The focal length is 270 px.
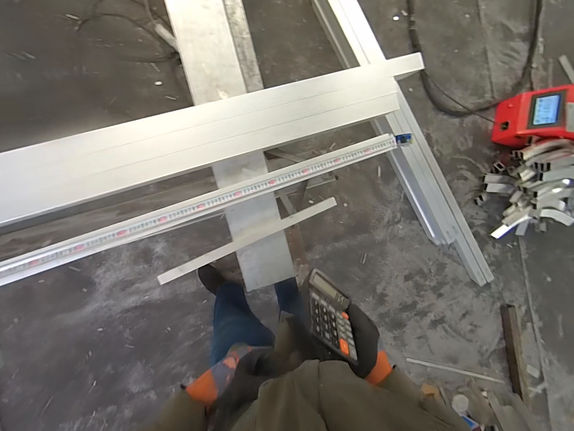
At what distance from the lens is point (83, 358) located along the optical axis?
119.6 centimetres

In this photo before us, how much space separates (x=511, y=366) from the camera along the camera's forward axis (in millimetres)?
1596

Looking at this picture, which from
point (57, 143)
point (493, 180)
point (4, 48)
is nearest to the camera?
point (57, 143)

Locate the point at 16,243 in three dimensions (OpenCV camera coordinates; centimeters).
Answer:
(-66.6, 6.9, 67.1)

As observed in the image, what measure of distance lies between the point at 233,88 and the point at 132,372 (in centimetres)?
131.2

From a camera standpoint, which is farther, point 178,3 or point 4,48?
point 4,48

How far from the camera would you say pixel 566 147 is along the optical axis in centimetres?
140.1

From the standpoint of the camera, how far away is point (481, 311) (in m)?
1.586

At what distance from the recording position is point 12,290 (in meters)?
1.073

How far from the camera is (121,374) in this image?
4.061 ft

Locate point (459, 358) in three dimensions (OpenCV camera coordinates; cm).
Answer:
(101.2, 84.2, 156.6)

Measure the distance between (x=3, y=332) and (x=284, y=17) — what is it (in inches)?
72.37

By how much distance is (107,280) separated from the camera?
1214 millimetres

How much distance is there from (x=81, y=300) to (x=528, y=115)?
2.384 m

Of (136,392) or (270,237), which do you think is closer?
(270,237)

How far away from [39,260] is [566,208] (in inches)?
87.96

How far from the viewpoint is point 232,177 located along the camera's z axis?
74.8 centimetres

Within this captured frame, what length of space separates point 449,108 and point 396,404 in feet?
5.524

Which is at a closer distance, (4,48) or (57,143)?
(57,143)

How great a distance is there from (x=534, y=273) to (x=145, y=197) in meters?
2.158

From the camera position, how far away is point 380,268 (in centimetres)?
147.6

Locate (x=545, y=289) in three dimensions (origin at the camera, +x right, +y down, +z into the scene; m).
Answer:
(1.617, 0.460, 1.655)

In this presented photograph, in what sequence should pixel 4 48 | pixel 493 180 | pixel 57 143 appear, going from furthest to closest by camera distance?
pixel 493 180 > pixel 4 48 > pixel 57 143
